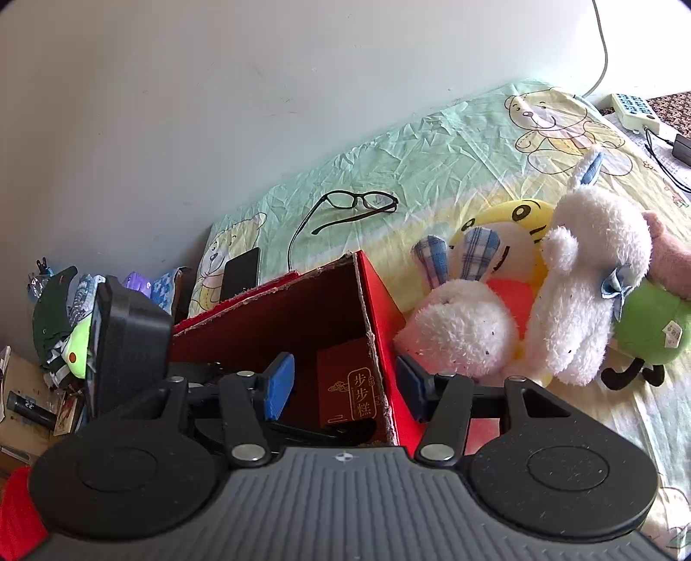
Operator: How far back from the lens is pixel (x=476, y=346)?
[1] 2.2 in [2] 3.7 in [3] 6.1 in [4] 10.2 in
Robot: 3
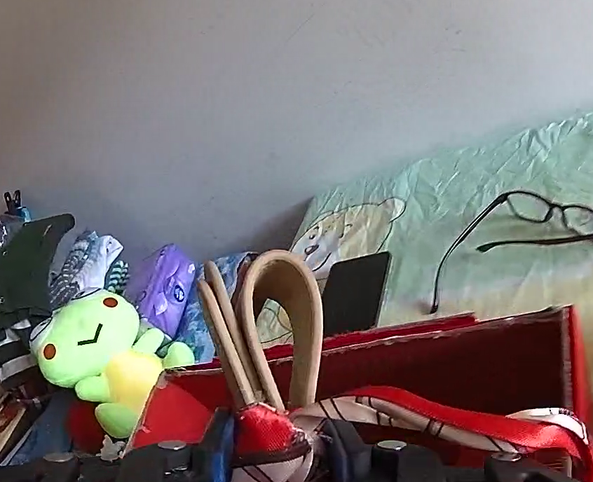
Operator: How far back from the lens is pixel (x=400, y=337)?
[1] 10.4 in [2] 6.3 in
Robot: 1
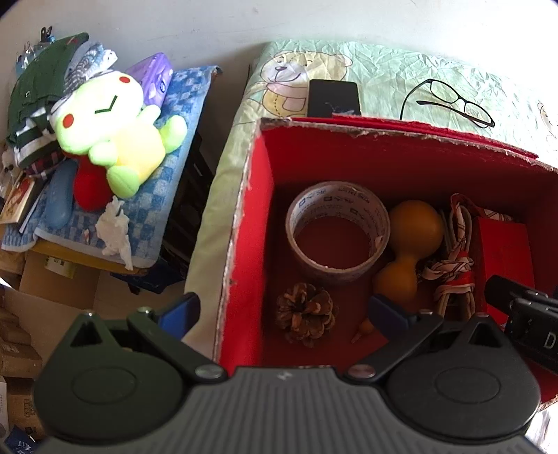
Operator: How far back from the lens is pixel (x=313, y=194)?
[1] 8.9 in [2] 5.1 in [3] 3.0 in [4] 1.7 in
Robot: 1
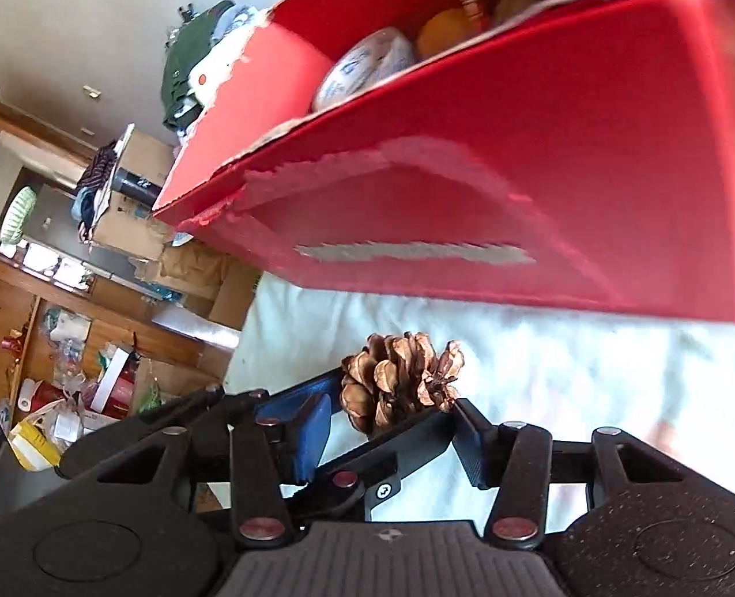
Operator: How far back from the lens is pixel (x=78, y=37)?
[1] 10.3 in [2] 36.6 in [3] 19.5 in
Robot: 2
